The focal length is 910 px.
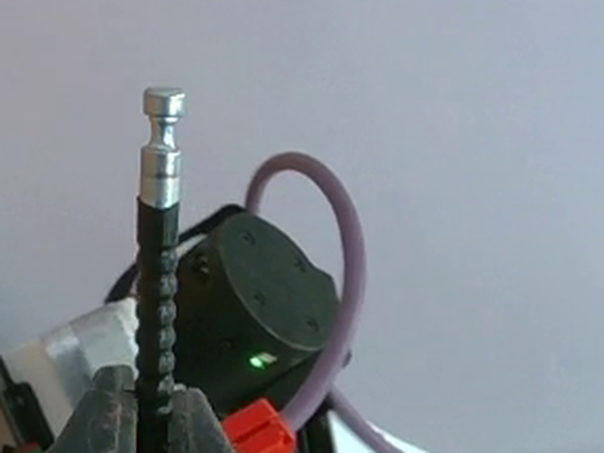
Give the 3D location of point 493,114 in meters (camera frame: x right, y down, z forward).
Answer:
(0.149, -0.088, 0.763)

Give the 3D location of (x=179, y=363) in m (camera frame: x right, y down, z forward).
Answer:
(-0.043, 0.047, 0.307)

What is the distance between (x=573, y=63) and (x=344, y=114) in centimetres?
17.7

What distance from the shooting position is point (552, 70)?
0.748 metres

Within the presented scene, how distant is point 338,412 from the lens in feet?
1.435

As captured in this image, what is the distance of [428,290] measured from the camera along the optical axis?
2.728 feet

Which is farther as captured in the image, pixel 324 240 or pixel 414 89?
pixel 324 240

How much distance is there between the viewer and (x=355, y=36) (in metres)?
0.736

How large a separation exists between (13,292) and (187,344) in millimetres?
579

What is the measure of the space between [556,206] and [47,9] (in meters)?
0.451

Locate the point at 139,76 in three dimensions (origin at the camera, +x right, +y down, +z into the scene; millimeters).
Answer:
(-136, -124, 747)

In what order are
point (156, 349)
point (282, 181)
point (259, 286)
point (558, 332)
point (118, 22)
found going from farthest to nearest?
point (558, 332) → point (282, 181) → point (118, 22) → point (259, 286) → point (156, 349)

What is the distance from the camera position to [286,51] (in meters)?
0.741

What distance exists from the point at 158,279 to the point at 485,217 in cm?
70.2

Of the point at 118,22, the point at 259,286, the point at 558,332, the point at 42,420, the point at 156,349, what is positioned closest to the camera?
the point at 156,349

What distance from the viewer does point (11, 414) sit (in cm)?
26.0

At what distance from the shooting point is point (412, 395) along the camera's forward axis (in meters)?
0.879

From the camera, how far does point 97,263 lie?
820mm

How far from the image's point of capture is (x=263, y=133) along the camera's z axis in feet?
2.525

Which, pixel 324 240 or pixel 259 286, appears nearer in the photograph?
pixel 259 286

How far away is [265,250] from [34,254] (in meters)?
0.542

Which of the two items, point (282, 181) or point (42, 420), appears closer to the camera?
point (42, 420)

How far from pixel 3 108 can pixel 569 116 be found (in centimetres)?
46.5
